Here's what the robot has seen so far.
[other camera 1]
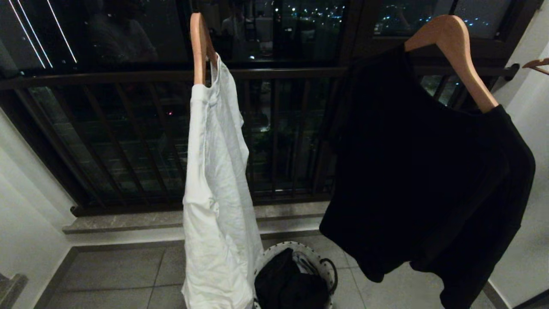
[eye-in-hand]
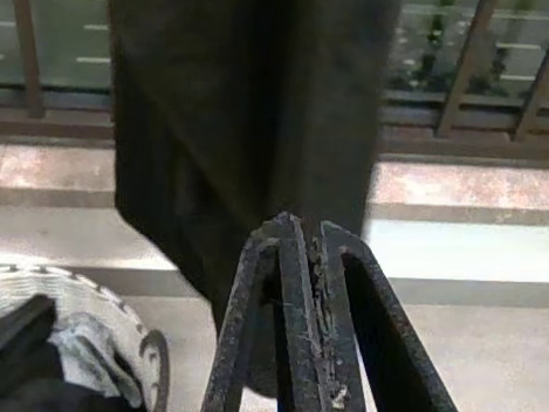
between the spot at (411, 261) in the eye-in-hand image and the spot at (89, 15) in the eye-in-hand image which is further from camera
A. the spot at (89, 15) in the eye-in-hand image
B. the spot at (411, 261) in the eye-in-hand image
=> B
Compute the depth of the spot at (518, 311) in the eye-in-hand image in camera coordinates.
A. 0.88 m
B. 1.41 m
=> B
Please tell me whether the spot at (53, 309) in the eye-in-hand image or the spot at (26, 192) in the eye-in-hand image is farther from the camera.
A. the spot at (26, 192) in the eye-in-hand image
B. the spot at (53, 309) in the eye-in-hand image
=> A
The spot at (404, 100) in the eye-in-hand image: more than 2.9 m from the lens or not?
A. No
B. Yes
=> A
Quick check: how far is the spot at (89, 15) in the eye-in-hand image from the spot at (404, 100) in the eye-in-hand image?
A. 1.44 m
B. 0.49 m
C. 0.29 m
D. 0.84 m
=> B
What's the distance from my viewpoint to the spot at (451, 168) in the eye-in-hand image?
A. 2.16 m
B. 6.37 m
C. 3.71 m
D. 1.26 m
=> D
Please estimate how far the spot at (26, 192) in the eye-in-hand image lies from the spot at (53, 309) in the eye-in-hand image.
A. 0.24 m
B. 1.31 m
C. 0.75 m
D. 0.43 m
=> A
